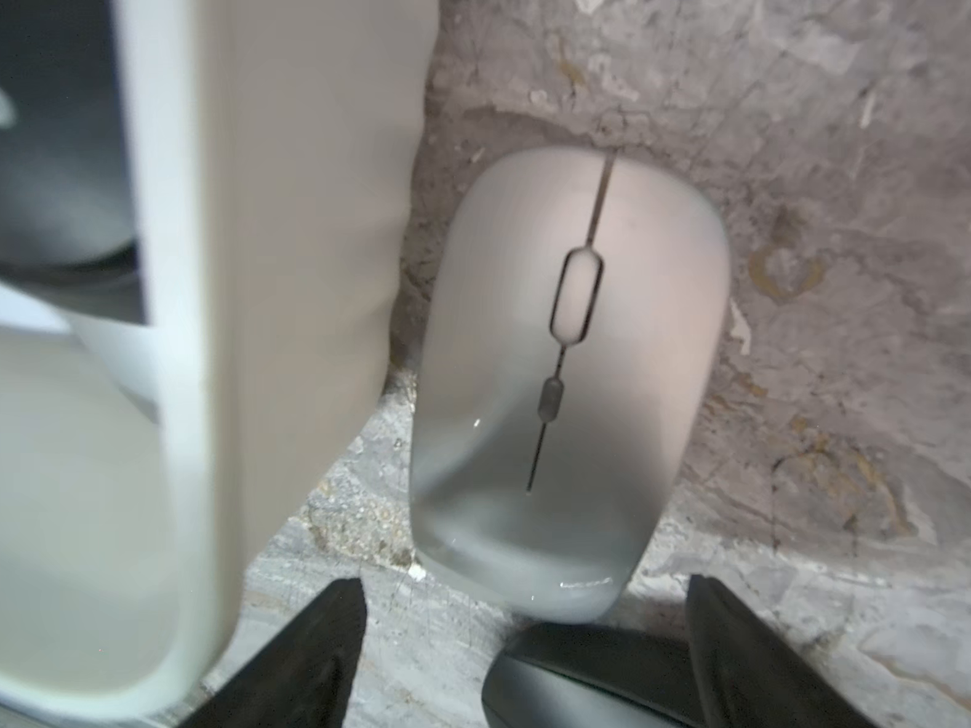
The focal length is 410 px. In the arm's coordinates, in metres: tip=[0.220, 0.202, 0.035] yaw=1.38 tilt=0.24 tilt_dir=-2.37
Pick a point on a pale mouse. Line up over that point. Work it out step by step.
Pale mouse: at (568, 382)
Where the gripper would land: (532, 593)
Error right in the image ≈ 0.008 m
Error up in the image ≈ 0.050 m
Image right, in the arm's axes = (cos(yaw), sin(yaw)) = (cos(1.38), sin(1.38)) = (0.190, 0.982)
Image up, in the arm's axes = (-sin(yaw), cos(yaw)) = (-0.982, 0.190)
Move = error right * image right + error up * image up = 0.008 * (0.190, 0.982) + 0.050 * (-0.982, 0.190) = (-0.048, 0.017) m
Goal = tip + move = (0.220, 0.202) + (-0.048, 0.017) = (0.172, 0.219) m
Length of the move = sqrt((-0.048)^2 + 0.017^2) = 0.051 m
Lined up to begin with (within 0.02 m)? 0.051 >= 0.02, so no
